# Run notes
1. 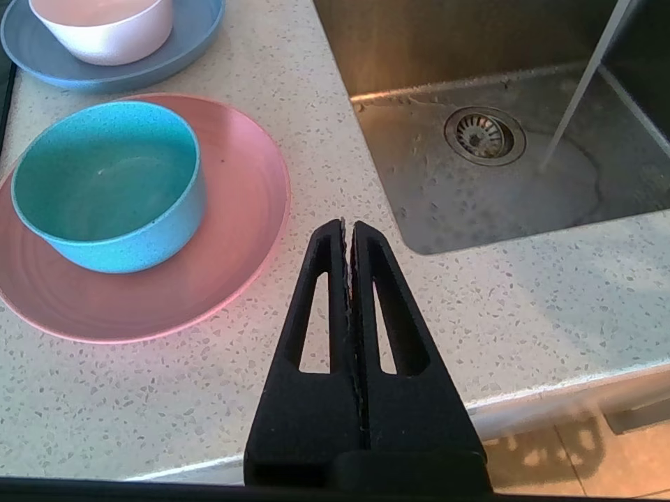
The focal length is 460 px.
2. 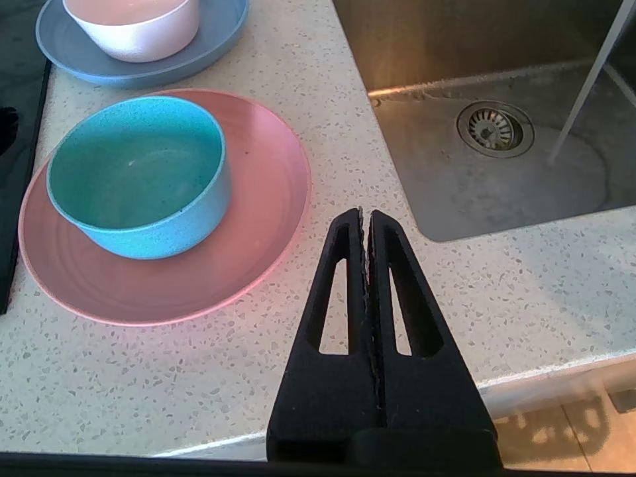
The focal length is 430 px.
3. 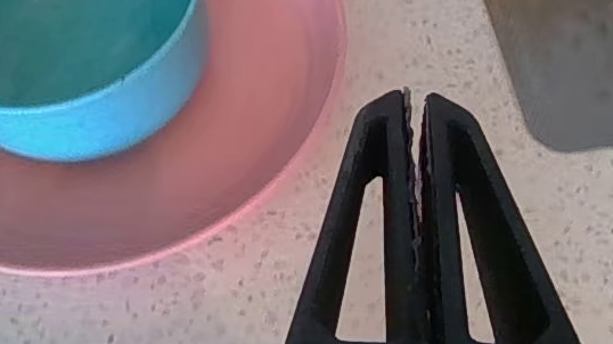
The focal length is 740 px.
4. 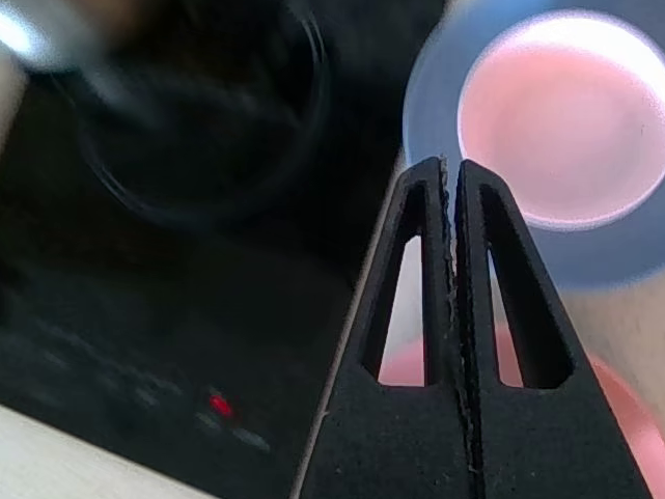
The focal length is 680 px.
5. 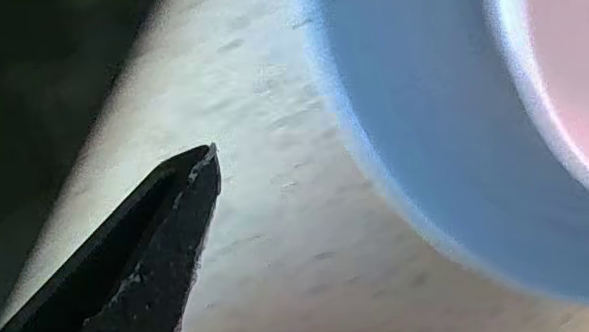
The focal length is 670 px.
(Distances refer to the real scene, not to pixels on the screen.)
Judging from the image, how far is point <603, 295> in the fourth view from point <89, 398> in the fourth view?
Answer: 336 millimetres
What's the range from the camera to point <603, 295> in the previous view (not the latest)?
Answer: 388 millimetres
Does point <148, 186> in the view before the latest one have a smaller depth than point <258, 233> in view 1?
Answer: no
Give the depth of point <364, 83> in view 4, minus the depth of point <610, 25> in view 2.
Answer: -253 millimetres
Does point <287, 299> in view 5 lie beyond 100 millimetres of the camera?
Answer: yes
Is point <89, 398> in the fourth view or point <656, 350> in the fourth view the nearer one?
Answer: point <656, 350> in the fourth view
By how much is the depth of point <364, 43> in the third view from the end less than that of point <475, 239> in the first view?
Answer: 274 millimetres
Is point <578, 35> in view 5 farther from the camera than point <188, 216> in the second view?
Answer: no
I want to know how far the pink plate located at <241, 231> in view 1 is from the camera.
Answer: 313 millimetres
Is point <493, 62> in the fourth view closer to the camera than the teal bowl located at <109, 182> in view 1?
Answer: no
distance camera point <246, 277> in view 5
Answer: 174 millimetres
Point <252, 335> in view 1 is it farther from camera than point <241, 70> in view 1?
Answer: no
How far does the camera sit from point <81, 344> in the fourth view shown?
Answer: 470 millimetres
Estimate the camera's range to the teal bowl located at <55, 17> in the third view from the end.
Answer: 332 millimetres
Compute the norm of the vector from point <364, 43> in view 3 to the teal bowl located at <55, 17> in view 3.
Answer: 138 millimetres
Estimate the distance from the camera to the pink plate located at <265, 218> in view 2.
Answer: 318 millimetres
